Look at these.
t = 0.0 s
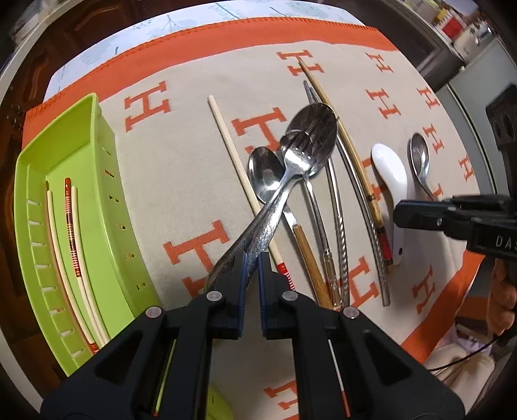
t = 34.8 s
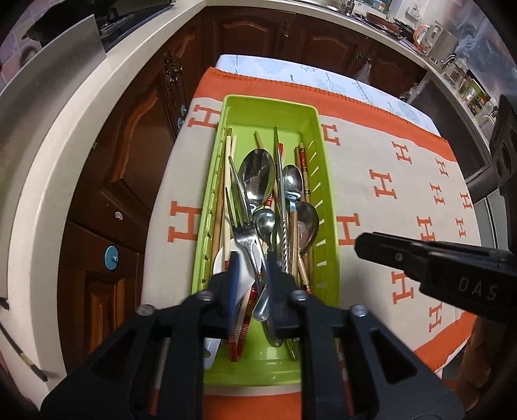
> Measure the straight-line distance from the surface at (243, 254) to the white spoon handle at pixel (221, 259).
2.0 cm
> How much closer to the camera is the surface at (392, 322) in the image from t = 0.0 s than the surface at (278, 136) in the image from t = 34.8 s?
12.0 cm
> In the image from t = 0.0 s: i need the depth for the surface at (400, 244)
14.8 cm
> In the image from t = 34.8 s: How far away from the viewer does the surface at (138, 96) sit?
27.3 cm
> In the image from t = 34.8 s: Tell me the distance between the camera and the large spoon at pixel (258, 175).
20.4 cm
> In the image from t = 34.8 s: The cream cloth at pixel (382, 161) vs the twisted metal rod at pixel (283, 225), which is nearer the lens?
The twisted metal rod
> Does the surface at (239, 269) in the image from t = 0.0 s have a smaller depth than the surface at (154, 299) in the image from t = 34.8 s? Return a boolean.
True
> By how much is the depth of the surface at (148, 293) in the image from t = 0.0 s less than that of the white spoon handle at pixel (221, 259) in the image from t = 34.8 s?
6.3 cm
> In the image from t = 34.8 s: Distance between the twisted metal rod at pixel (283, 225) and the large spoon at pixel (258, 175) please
5.7 cm
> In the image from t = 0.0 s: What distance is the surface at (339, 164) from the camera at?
16.0 cm
